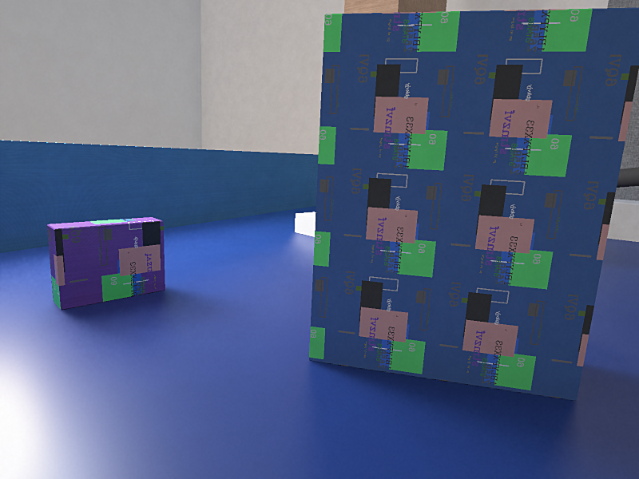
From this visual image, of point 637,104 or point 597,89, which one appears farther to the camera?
point 637,104

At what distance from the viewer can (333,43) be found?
0.244m

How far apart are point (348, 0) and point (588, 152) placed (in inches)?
50.15

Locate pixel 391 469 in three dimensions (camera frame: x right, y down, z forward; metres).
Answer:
(0.032, 0.104, 0.190)

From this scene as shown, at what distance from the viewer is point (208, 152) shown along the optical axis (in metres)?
0.778

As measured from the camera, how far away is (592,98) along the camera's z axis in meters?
0.221

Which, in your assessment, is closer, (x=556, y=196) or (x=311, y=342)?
(x=556, y=196)

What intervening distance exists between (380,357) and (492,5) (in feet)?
8.271

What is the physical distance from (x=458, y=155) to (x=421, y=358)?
0.418 ft

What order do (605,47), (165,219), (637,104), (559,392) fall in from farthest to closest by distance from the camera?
(637,104)
(165,219)
(559,392)
(605,47)

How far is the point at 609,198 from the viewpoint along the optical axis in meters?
0.228

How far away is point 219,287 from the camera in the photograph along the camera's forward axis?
0.429 m

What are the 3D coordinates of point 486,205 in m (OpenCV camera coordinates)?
(0.095, -0.019, 0.242)

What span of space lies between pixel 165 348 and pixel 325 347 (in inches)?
4.39

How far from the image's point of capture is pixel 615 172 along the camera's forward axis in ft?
0.737

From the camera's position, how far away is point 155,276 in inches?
15.77

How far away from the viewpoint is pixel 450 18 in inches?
8.98
